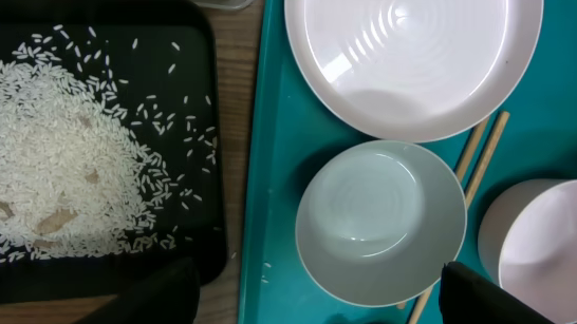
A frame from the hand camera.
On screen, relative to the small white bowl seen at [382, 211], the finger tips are lower.
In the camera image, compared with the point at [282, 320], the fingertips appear higher.
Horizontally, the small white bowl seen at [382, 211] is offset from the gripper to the right.
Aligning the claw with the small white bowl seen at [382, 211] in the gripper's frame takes 49 millimeters right and 90 millimeters down.
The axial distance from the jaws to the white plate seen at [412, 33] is 197 millimeters.
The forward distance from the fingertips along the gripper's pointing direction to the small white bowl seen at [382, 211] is 156 millimeters.
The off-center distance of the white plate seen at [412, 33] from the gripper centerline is 68 millimeters right.
